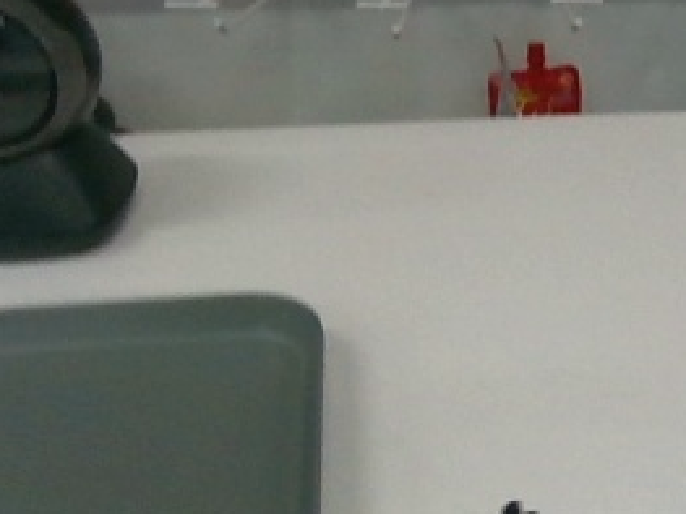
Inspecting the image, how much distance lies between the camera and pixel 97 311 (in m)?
0.466

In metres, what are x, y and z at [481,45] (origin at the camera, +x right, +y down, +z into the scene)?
(0.150, -0.228, 1.118)

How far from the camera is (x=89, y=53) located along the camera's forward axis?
21.27 inches

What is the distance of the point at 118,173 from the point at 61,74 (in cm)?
6.8

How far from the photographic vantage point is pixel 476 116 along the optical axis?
1.148m

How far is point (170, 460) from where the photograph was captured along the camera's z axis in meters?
0.397

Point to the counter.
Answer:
(538, 280)

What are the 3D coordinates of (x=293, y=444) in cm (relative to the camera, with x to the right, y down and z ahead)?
(-1.8, 7.1, 39.7)

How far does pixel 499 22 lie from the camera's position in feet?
3.621

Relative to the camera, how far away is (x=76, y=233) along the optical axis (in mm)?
547

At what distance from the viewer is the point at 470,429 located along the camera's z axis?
0.402m

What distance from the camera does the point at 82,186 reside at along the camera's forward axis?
0.549m
